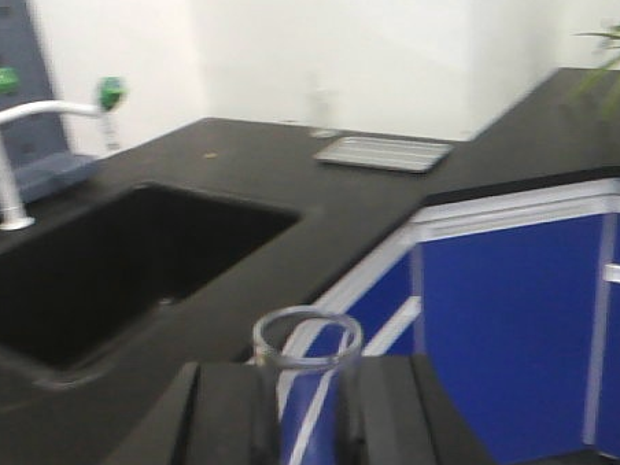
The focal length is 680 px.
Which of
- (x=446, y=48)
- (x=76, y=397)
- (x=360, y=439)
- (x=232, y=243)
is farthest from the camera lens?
(x=446, y=48)

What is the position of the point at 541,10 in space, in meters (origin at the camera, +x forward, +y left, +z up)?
(1.672, -0.563, 0.542)

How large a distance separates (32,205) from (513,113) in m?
1.03

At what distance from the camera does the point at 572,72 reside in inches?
70.61

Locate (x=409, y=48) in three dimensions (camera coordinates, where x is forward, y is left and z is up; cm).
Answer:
(136.3, -19.9, 36.8)

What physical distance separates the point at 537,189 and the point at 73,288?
842mm

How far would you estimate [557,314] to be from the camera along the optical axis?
1349mm

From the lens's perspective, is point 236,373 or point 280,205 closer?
point 236,373

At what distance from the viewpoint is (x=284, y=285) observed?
0.91 metres

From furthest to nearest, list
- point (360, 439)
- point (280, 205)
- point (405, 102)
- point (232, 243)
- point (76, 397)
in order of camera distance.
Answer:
point (405, 102) > point (232, 243) > point (280, 205) > point (76, 397) > point (360, 439)

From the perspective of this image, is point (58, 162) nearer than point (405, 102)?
Yes

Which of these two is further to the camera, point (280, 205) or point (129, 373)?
point (280, 205)

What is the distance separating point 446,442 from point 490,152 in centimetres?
128.5

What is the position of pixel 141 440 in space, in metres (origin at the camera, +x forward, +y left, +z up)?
(0.091, 0.023, -0.028)

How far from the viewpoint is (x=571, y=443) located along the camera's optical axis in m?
1.50

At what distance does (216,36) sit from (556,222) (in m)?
0.89

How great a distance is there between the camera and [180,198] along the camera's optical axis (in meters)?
1.26

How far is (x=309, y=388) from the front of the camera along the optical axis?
0.355ft

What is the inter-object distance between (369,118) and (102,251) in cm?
63.1

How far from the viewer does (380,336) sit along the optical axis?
1.15 m

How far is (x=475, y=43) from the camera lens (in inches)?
52.18

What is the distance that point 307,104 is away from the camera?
146.9cm

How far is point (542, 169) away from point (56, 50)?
95.9 cm
